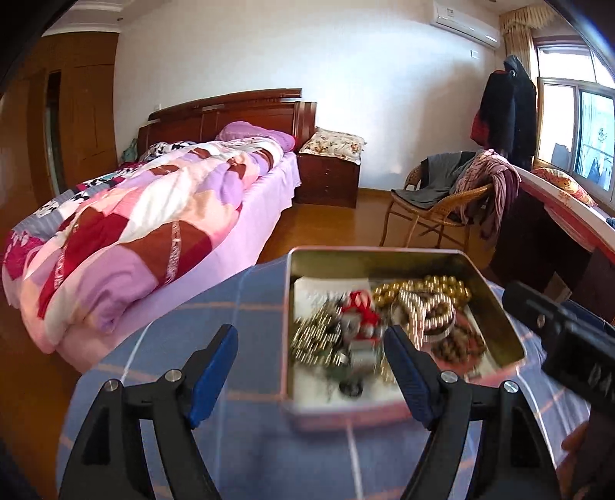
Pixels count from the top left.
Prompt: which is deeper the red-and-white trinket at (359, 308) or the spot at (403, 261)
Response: the spot at (403, 261)

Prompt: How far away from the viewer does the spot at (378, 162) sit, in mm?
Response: 2094 millimeters

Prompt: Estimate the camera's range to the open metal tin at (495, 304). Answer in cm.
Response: 17.0 centimeters

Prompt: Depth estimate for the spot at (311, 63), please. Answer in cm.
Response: 159.7 centimeters

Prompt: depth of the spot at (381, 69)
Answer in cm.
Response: 155.5 centimeters

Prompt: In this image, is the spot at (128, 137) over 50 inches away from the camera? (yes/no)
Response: yes

